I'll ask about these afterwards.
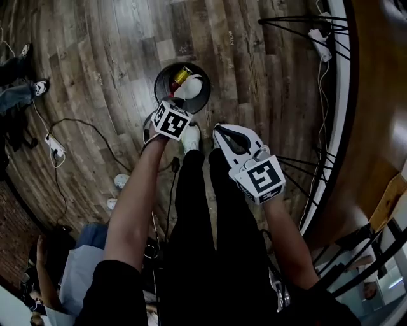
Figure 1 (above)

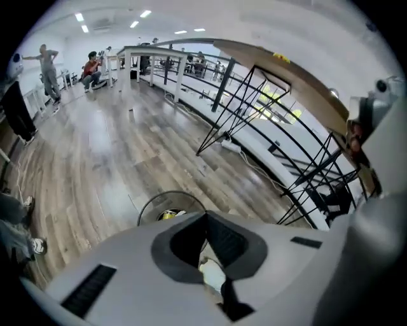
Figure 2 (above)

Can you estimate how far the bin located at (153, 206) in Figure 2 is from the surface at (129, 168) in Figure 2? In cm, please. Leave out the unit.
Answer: 31.5
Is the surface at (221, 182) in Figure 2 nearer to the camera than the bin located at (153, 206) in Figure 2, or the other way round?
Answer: bin located at (153, 206) in Figure 2
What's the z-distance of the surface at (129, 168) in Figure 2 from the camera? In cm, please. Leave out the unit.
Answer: 56.1
